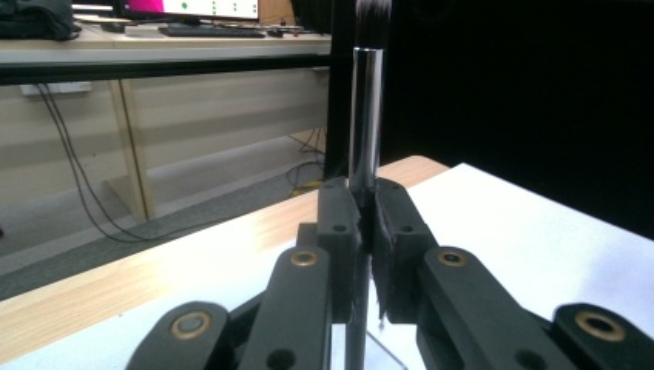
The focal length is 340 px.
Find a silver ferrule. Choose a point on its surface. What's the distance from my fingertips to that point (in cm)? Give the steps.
Where the fingertips would meet: pixel (355, 207), depth ≈ 11.4 cm
Silver ferrule: pixel (369, 57), depth ≈ 8.3 cm
Ahead = object depth - fingertip depth = 8.3 - 11.4 = -3.1 cm
Right of the fingertips ≈ 0.1 cm
Down from the fingertips ≈ -3.9 cm
Total distance = √(ahead² + right² + down²) = √((-3.1)² + 0.1² + (-3.9)²) = 5.0 cm
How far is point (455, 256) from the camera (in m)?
0.07
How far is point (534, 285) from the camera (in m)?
0.38
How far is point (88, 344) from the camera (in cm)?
26.3
